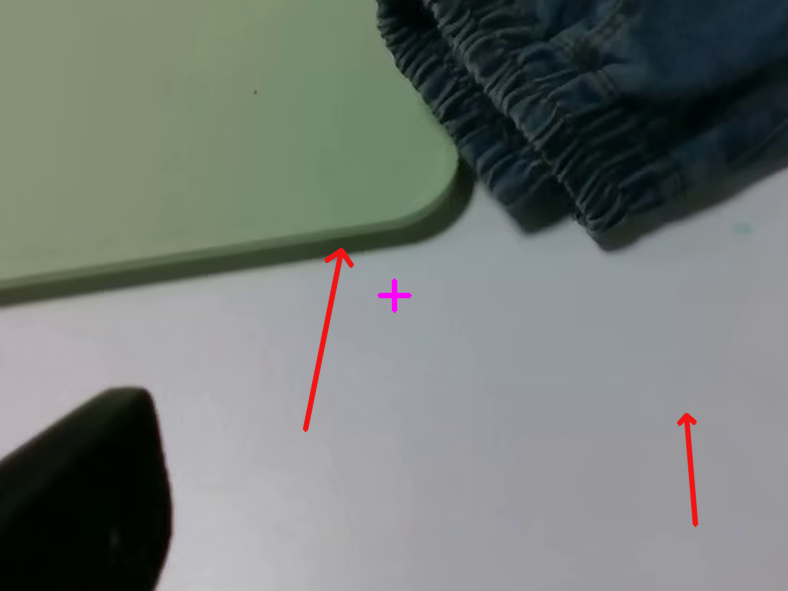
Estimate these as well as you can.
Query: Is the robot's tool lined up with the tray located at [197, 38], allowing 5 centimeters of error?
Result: No.
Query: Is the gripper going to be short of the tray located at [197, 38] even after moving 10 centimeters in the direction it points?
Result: Yes.
